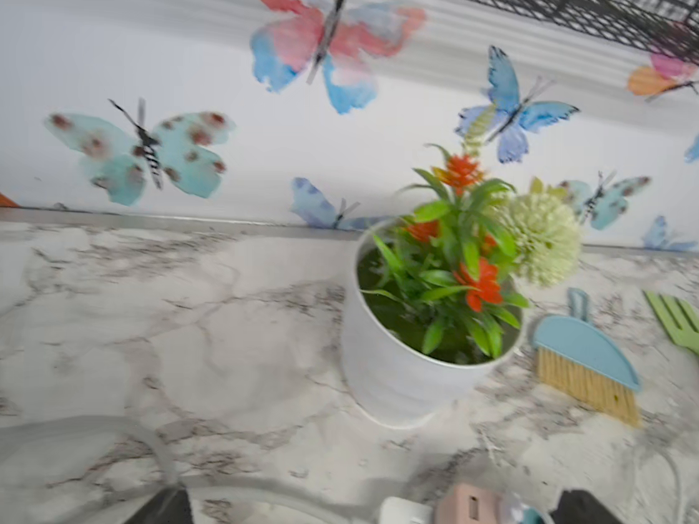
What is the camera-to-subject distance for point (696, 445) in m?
0.408

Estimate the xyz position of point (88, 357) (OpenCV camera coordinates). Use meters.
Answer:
(-0.194, 0.068, 0.324)

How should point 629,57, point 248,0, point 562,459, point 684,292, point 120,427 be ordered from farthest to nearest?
point 684,292, point 629,57, point 562,459, point 248,0, point 120,427

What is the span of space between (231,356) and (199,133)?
19.4 centimetres

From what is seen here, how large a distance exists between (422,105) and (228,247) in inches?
9.25

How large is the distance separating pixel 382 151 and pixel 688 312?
46.7cm

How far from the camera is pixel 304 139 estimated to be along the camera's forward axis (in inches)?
16.53

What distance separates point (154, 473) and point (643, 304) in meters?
0.586

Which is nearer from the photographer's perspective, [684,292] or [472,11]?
[472,11]

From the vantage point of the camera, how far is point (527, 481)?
0.342 meters

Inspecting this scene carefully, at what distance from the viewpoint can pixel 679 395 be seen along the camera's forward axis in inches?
17.68

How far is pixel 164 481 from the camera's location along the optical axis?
28.2cm

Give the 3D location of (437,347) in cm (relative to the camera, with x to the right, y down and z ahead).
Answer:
(5.9, 5.4, 27.7)

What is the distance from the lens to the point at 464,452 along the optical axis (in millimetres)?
344

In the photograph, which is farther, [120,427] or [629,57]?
[629,57]

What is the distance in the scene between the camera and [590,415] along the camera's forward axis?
40.1cm

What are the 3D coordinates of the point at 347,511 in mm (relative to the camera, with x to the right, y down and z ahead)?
(0, 166, 298)

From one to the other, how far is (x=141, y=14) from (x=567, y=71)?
0.388 metres

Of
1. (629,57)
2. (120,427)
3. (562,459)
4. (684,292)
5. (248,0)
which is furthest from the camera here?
(684,292)

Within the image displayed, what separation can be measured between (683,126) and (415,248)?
0.460 metres

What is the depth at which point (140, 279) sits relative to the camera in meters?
0.380

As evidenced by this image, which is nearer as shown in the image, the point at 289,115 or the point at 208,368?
the point at 208,368

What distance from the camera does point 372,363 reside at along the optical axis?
28.5 centimetres
